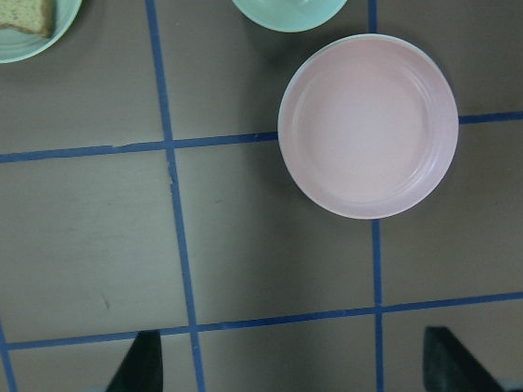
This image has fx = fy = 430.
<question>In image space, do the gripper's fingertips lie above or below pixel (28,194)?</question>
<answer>below</answer>
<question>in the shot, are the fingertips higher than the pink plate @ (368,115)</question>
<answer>no</answer>
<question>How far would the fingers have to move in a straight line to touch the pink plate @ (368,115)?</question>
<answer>389 mm</answer>
